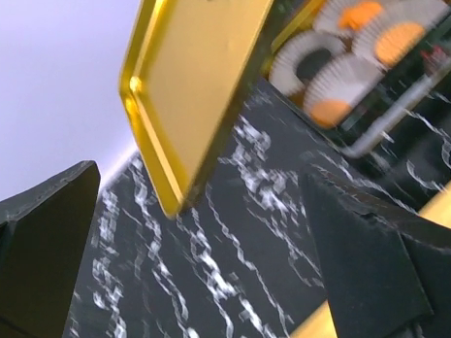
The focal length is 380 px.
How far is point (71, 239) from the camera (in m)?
0.122
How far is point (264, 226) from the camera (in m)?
0.390
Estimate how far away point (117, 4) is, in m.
0.550
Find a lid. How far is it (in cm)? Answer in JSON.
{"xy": [197, 51], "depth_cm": 26.4}
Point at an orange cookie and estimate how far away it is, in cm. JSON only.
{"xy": [398, 39], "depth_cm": 37.3}
